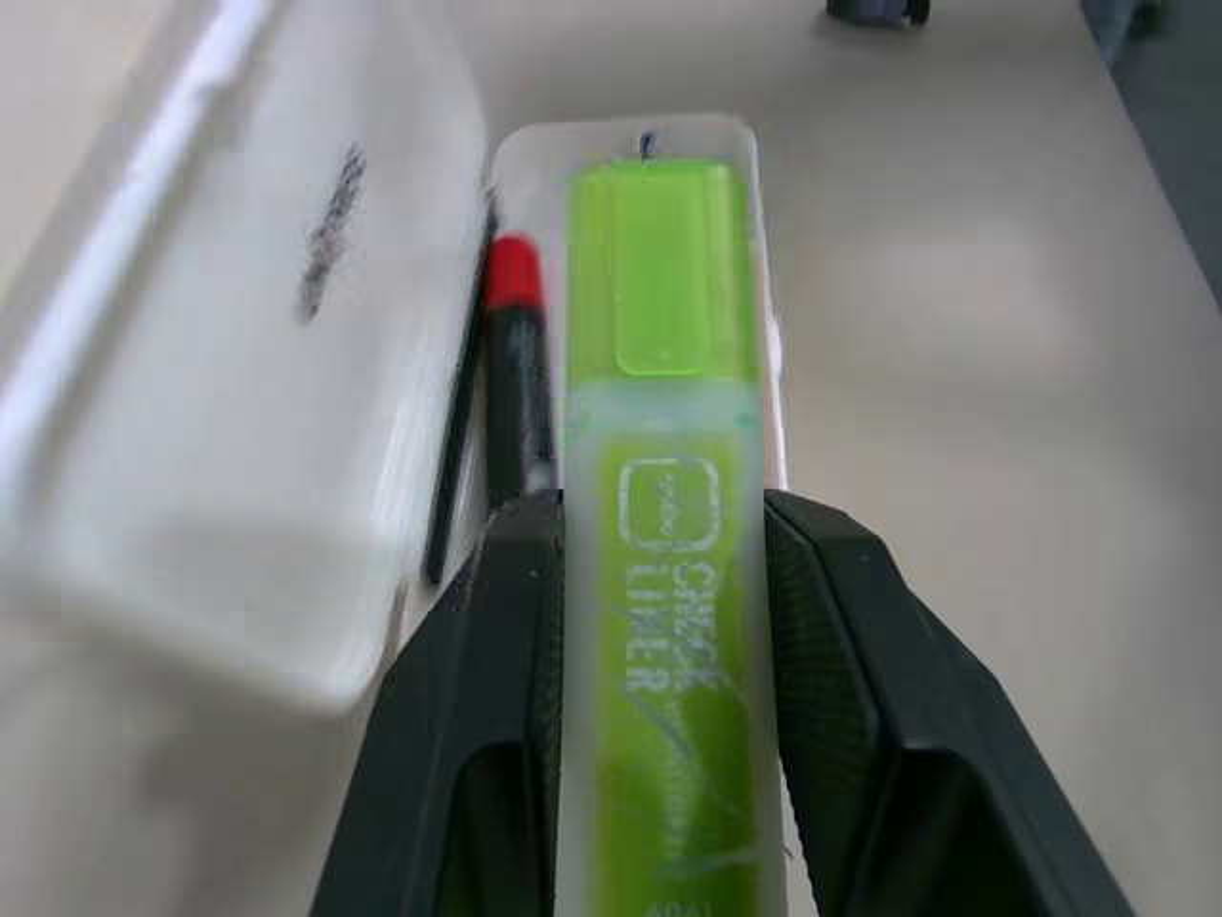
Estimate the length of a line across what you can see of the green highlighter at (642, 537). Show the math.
Physical size ≈ 2.2 cm
Endpoints: (566, 537), (762, 537)
Size in the image = 762 - 566 = 196 px
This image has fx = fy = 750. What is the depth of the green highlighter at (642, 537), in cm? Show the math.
Distance = focal length * physical size / size in the image = 750 * 2.2 / 196 = 8.4 cm
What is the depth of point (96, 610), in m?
0.10
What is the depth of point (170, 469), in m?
0.12
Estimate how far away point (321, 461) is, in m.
0.16
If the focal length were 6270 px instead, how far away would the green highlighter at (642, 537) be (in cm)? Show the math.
Distance = focal length * physical size / size in the image = 6270 * 2.2 / 196 = 70.4 cm
